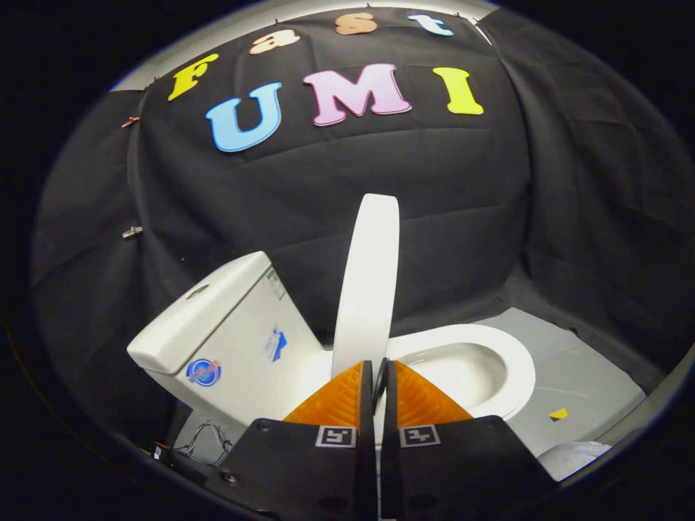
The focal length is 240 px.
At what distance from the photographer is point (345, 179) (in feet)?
2.596

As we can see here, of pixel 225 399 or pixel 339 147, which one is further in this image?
pixel 339 147

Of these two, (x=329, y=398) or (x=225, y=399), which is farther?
(x=225, y=399)

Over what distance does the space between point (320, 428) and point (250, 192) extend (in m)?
0.902

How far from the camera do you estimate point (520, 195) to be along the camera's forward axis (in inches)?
30.68

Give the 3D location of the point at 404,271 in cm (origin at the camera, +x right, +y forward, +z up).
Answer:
(22.5, 92.5, -5.1)

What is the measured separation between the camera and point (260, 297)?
429 mm

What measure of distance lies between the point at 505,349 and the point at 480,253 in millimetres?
639

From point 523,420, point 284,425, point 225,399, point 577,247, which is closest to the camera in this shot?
point 284,425

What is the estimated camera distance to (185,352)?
0.225m

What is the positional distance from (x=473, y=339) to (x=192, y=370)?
1.661 ft

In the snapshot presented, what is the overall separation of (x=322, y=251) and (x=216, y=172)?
0.575 meters

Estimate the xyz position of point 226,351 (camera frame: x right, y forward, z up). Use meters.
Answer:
(-0.182, 0.293, -0.148)

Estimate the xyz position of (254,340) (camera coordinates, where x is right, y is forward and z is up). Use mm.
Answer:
(-163, 362, -152)

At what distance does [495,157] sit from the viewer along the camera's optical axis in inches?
28.53

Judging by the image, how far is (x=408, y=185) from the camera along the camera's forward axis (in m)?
0.791

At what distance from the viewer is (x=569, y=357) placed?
491 mm

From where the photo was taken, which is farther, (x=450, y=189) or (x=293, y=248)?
(x=293, y=248)

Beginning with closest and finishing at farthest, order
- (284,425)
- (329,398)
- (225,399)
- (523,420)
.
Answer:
(284,425)
(329,398)
(225,399)
(523,420)

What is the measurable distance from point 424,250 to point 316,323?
1.992 feet

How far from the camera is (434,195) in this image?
80.2 centimetres

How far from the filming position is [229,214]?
2.758 ft

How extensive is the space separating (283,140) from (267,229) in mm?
392
